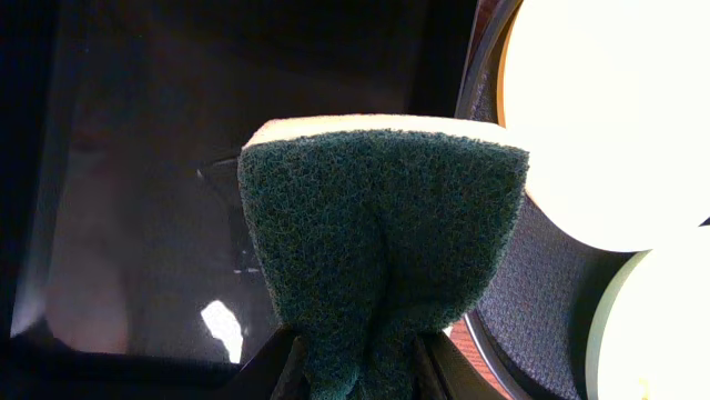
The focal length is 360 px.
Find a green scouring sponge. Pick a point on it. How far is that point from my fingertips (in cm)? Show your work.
Where the fingertips would meet: at (353, 328), depth ≈ 9.5 cm
Green scouring sponge: at (383, 193), depth ≈ 7.3 cm
Ahead = object depth - fingertip depth = 7.3 - 9.5 = -2.2 cm
Right of the fingertips ≈ 0.6 cm
Down from the fingertips ≈ -3.5 cm
Straight-line distance = sqrt(ahead^2 + right^2 + down^2) = sqrt((-2.2)^2 + 0.6^2 + (-3.5)^2) = 4.2 cm
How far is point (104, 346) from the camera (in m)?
0.180
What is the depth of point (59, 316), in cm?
17.4
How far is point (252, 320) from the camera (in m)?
0.195
